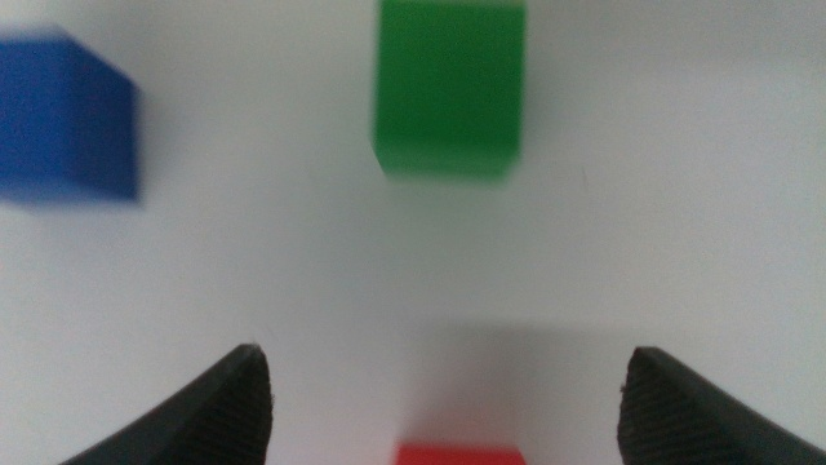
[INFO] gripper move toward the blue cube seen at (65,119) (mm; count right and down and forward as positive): [-123, -38, +96]
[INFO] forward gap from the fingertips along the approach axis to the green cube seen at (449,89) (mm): 98
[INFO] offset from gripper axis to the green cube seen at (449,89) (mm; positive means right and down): [+5, -48]
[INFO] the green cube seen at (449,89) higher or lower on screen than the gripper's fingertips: higher
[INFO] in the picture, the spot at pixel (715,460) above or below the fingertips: below
